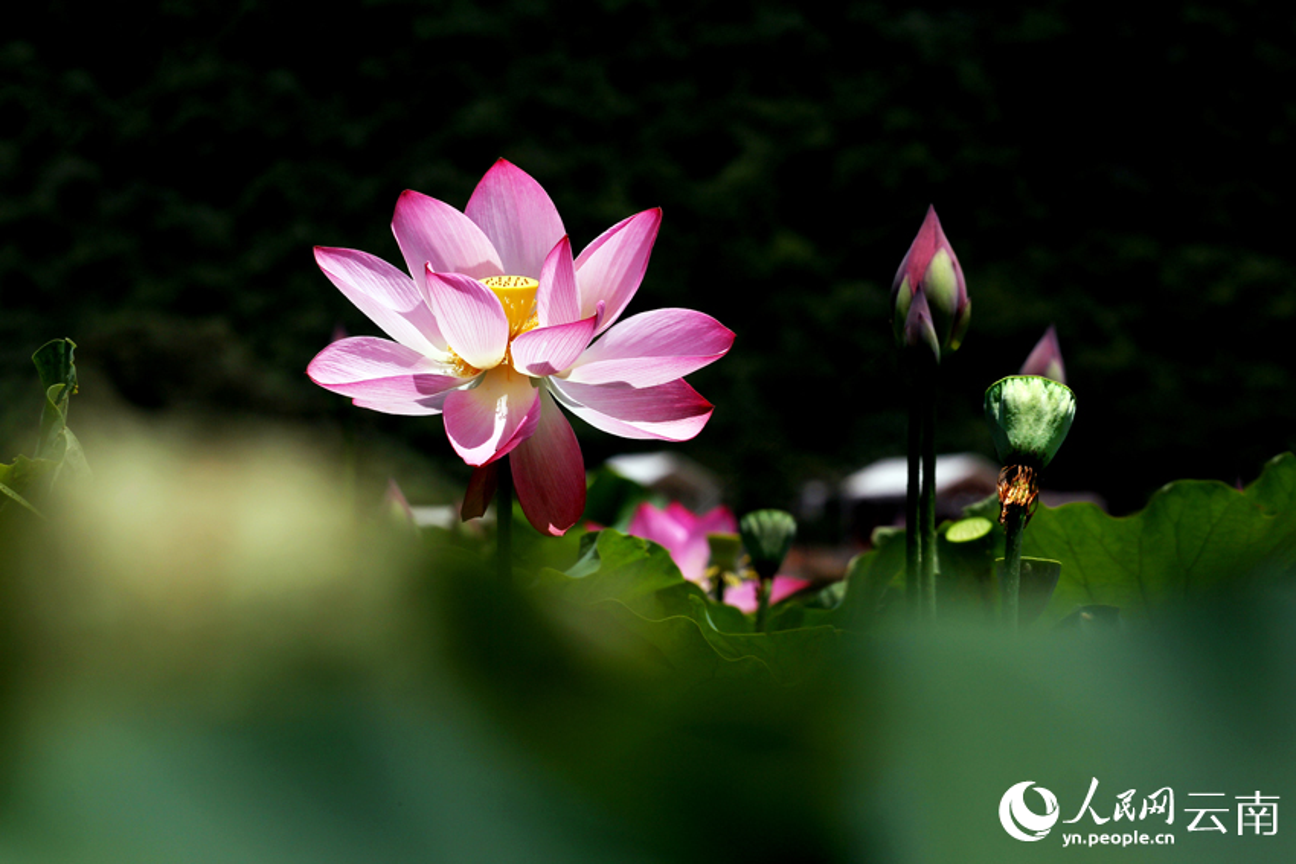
Quick one: is the green seed pod seen at (1028, 418) under 0.097 metres wide? Return a boolean. True
I'd like to know the width of the lotus bud seen at (930, 290). [m] No need to be exact. 0.04
Let me know the length of the lotus bud seen at (930, 290). [m] No need to be exact. 0.09
